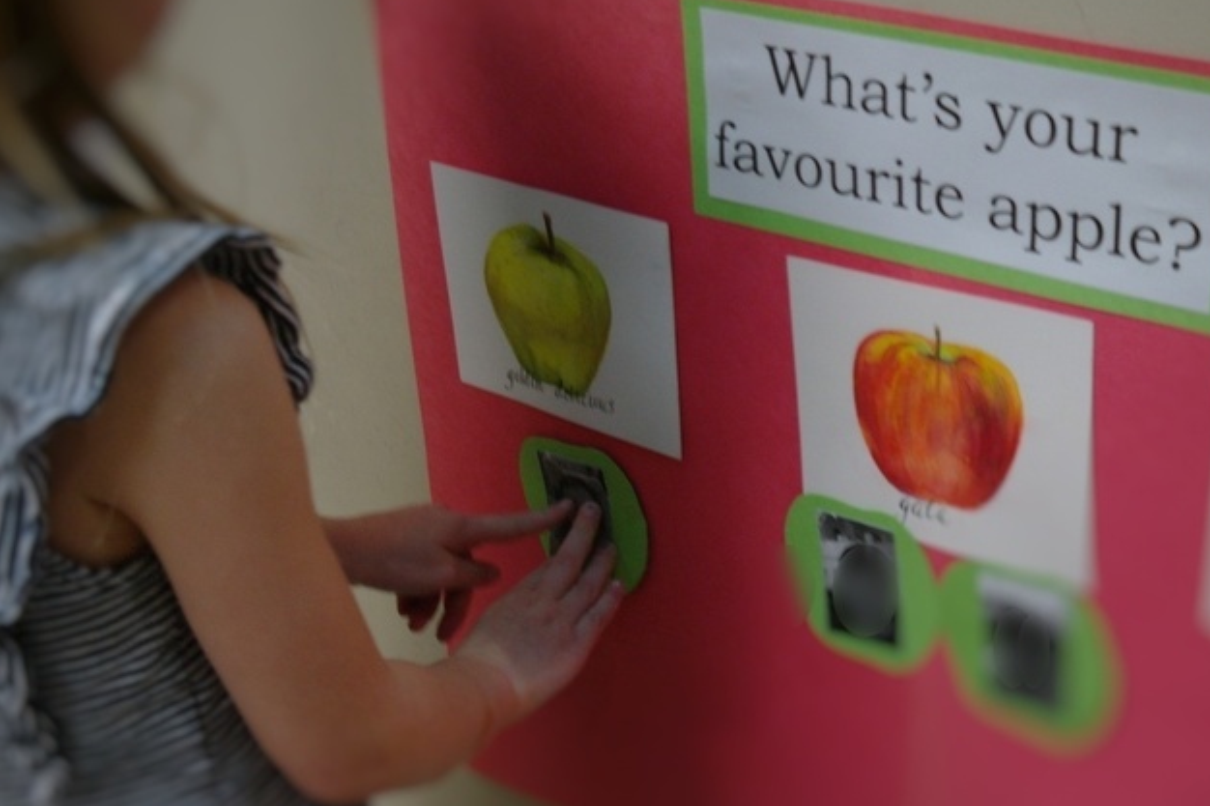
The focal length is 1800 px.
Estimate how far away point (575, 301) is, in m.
0.757
